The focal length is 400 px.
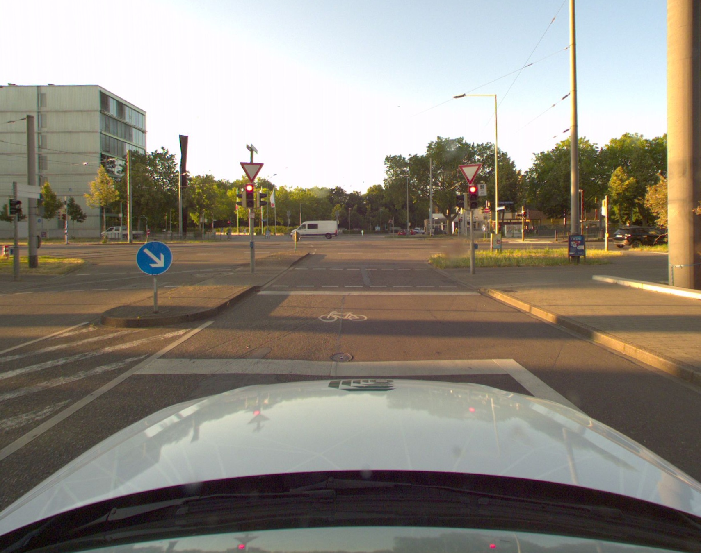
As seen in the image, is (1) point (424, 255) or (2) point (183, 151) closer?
(1) point (424, 255)

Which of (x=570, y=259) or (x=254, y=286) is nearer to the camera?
(x=254, y=286)

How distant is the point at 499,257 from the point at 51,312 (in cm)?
1834

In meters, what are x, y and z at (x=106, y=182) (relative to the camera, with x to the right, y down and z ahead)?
(-22.82, -8.78, 36.75)

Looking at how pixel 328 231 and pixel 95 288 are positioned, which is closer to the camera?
pixel 95 288

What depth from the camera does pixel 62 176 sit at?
67795 millimetres

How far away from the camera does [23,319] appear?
775 centimetres

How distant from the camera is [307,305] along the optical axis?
8519 millimetres

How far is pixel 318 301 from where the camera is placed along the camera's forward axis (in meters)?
8.96

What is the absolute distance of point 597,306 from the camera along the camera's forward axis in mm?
7479

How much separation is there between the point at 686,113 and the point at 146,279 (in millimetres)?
15978

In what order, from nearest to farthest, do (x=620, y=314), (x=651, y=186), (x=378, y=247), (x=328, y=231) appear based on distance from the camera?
(x=620, y=314) → (x=651, y=186) → (x=378, y=247) → (x=328, y=231)

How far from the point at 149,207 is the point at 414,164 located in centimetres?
4257

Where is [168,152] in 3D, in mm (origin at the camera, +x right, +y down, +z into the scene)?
(-33467, -22636, 71368)

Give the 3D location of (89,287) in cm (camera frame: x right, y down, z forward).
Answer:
(-793, 29, 1231)

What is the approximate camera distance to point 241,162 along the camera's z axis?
45.1ft

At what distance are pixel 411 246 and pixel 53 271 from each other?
22179mm

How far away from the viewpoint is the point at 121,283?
12.8 meters

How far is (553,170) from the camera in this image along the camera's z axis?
196 feet

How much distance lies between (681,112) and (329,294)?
9.28 metres

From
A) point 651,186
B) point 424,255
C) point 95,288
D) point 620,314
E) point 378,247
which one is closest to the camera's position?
point 620,314

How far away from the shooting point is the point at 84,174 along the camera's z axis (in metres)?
67.7

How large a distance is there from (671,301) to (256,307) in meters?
8.16
